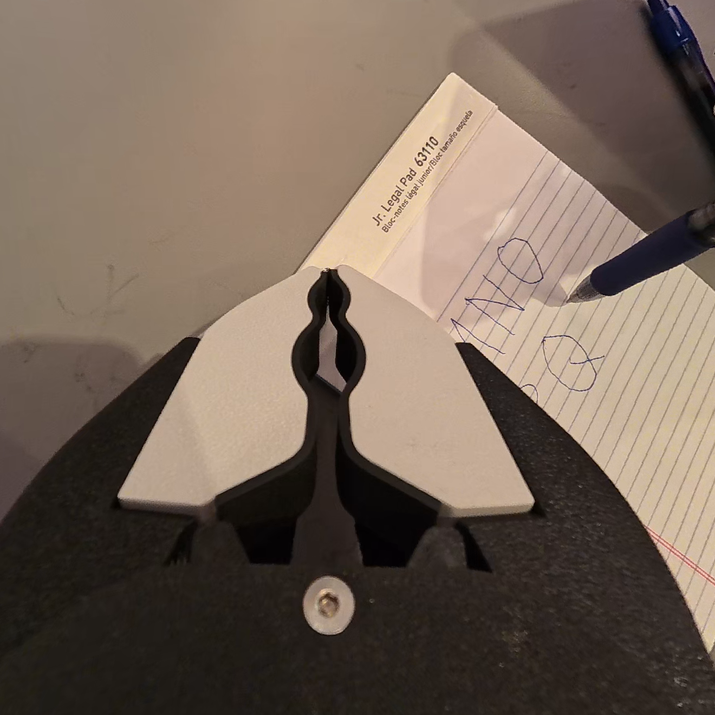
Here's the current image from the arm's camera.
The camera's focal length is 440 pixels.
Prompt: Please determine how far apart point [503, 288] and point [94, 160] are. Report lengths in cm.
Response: ~15.1 cm

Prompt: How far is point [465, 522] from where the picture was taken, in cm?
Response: ~6.7 cm

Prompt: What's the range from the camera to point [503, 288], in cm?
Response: ~16.8 cm

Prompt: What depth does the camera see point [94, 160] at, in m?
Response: ~0.130 m

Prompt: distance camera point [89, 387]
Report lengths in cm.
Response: ~13.0 cm

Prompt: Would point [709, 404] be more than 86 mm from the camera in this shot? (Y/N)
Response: Y

